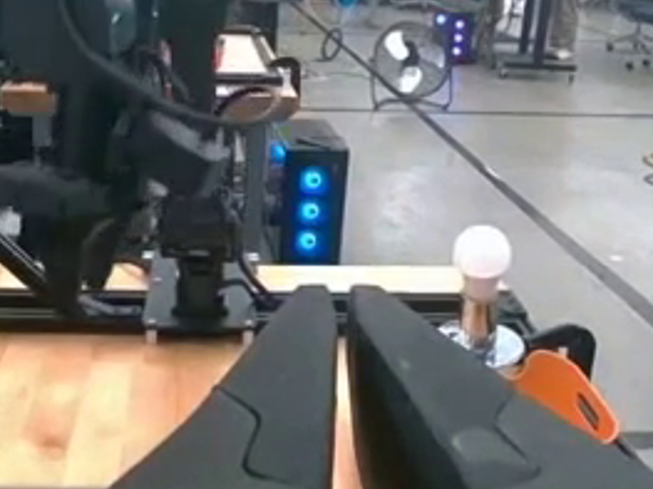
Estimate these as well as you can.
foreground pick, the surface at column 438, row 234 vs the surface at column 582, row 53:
the surface at column 438, row 234
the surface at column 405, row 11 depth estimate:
5.46 m
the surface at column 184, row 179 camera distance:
0.50 m
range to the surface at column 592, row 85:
6.23 m
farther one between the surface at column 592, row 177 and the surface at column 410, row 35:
the surface at column 410, row 35
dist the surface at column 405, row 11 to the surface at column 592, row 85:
1.70 m
